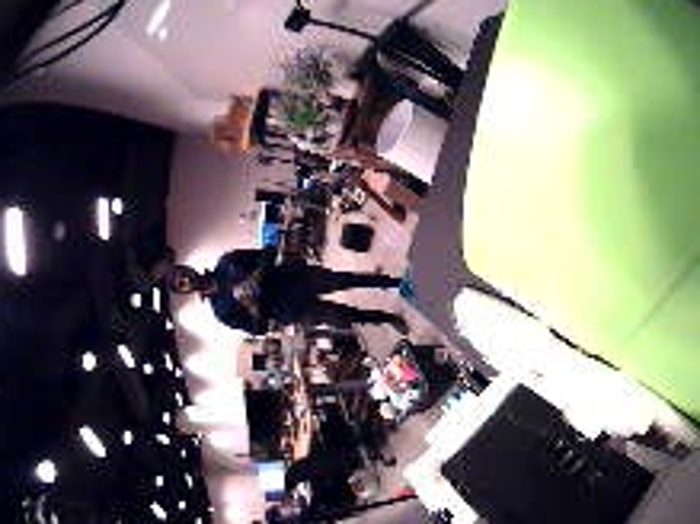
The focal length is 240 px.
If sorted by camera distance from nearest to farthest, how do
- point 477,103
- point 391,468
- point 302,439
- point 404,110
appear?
point 477,103
point 404,110
point 302,439
point 391,468

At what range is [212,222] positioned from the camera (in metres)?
5.603

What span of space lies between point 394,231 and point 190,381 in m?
7.061

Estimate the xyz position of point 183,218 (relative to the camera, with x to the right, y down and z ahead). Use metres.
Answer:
(-4.055, -1.118, 5.439)

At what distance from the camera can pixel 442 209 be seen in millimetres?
562

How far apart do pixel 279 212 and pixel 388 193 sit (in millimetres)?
3892

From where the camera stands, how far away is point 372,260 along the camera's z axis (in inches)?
119.43

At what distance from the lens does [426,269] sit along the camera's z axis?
1.921ft

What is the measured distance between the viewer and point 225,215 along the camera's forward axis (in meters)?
5.647

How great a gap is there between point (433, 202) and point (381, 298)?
7.059ft

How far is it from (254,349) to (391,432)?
4717 mm

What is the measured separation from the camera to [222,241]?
580.6 cm

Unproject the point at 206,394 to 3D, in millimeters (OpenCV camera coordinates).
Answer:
(-4323, 3647, 6011)

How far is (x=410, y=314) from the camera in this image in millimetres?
2162

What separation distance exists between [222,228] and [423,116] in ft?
19.257

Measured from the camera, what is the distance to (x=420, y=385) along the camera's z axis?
1441 millimetres

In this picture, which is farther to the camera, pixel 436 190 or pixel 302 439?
pixel 302 439

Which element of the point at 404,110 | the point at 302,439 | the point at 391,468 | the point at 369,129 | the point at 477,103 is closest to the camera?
the point at 477,103

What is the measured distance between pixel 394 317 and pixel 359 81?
1904mm

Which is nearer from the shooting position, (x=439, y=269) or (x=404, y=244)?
(x=439, y=269)

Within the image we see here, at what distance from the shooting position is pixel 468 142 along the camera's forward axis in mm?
508

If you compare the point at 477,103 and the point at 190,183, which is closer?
the point at 477,103

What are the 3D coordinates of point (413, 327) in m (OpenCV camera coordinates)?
(0.568, 0.589, 2.096)
